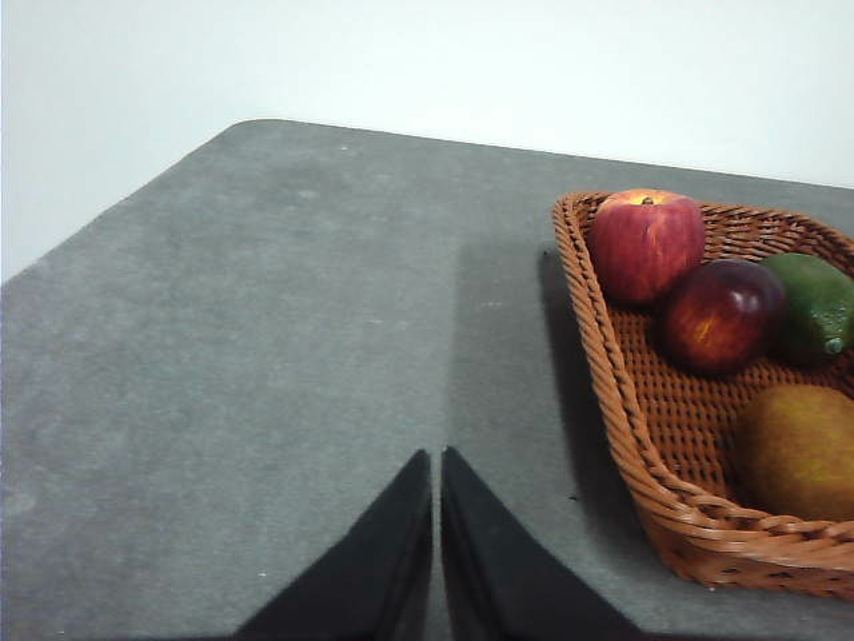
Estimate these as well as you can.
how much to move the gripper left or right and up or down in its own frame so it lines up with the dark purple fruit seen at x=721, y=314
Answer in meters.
0.145 m to the right and 0.035 m down
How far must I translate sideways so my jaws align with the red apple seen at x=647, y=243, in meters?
0.122 m to the right
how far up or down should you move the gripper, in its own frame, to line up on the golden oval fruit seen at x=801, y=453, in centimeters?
6.3 cm down
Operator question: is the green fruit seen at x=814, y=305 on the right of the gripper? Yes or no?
yes
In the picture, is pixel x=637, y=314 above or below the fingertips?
above
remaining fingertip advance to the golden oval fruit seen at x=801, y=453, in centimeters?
around 10.2 cm
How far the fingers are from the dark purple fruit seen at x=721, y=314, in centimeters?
around 24.0 cm
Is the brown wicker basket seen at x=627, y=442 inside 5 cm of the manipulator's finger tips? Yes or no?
no
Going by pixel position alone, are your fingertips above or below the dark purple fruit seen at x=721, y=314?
below
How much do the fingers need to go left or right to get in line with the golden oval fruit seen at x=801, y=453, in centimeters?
14.3 cm to the right
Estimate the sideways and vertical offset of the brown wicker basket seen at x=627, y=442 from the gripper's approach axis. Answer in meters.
0.065 m to the right and 0.043 m down
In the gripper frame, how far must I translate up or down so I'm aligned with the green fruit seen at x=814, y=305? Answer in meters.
0.037 m down
